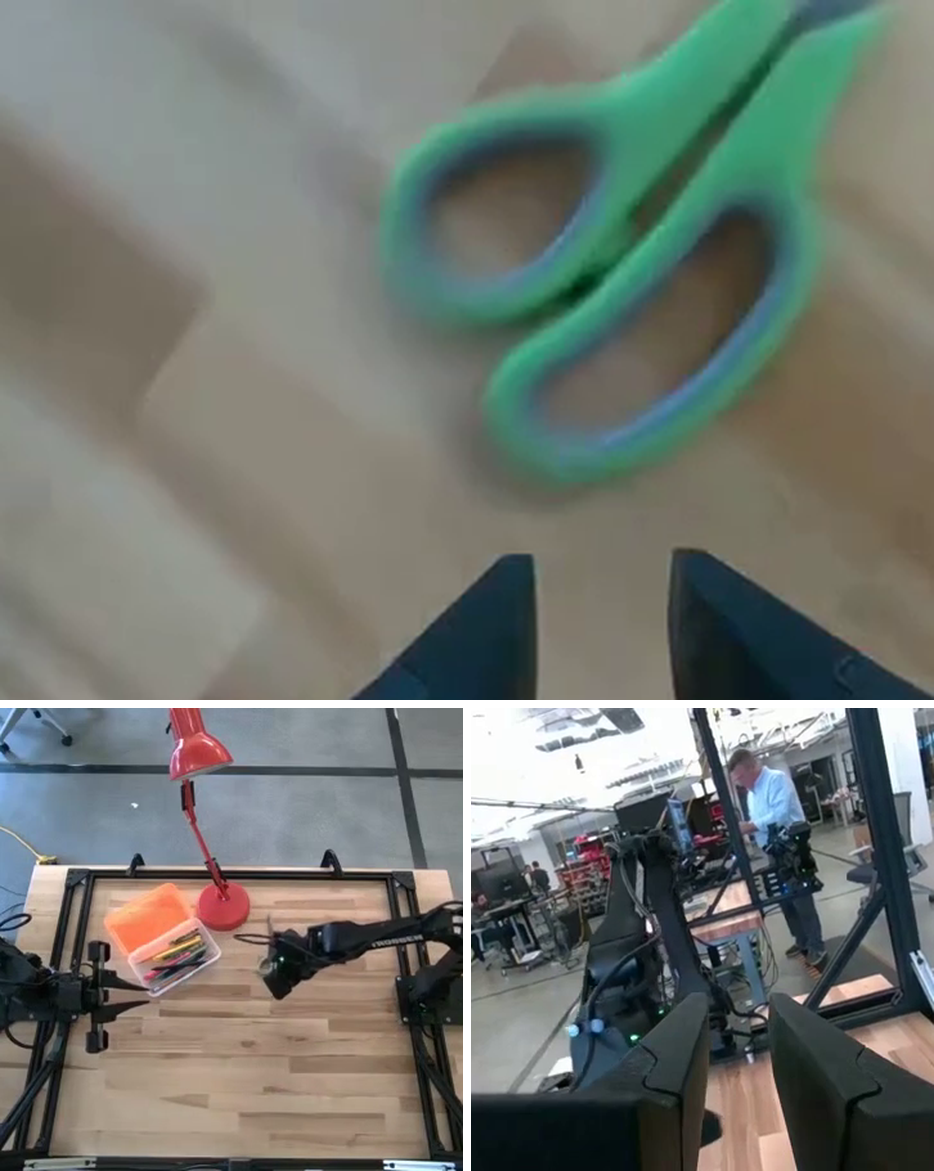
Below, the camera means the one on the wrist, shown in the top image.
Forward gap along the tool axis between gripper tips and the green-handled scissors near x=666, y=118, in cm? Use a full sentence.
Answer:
The along-axis distance from the fingertips to the green-handled scissors near x=666, y=118 works out to 6.6 centimeters.
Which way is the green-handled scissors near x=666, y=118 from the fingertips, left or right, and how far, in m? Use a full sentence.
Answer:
Seen from the wrist camera, the green-handled scissors near x=666, y=118 is offset from the fingertips by 0.016 meters right.
